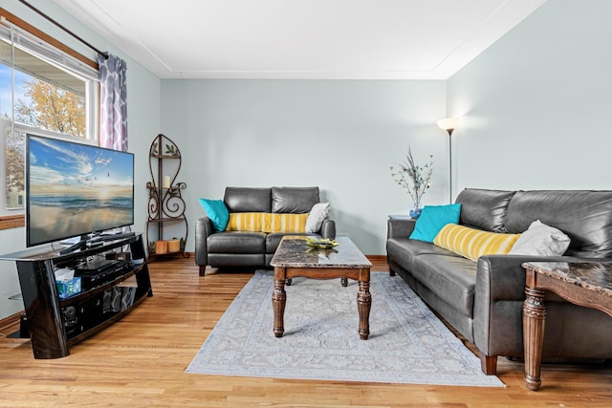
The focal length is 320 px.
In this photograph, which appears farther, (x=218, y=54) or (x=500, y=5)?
(x=218, y=54)

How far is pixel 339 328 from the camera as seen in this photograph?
223 cm

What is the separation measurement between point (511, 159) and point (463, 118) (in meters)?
1.10

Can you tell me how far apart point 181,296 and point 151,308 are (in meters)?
0.31

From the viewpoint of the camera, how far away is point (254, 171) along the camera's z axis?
4570mm

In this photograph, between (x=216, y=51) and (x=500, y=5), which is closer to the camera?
(x=500, y=5)

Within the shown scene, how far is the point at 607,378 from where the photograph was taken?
167 cm

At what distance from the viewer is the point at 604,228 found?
1.78 metres

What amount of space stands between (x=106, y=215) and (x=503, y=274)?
108 inches

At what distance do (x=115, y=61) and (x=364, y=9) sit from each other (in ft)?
8.47

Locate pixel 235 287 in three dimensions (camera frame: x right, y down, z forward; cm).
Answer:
(-69, 82, 320)

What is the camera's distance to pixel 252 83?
4.54 m

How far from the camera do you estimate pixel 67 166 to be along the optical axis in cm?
218

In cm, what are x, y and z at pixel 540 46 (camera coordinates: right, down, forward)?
(195, -131, 269)

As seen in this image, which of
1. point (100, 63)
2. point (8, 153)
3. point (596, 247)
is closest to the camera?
point (596, 247)

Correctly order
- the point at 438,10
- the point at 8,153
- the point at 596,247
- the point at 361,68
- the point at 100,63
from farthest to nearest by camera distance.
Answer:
the point at 361,68 → the point at 100,63 → the point at 438,10 → the point at 8,153 → the point at 596,247

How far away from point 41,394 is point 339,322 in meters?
1.69

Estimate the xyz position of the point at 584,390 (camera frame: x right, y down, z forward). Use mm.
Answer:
(1355, 906, 1575)

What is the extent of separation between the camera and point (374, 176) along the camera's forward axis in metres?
4.53

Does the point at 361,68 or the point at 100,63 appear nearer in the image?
the point at 100,63

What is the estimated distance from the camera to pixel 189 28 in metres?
3.11

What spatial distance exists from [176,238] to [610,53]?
15.5 feet

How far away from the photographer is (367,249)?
180 inches
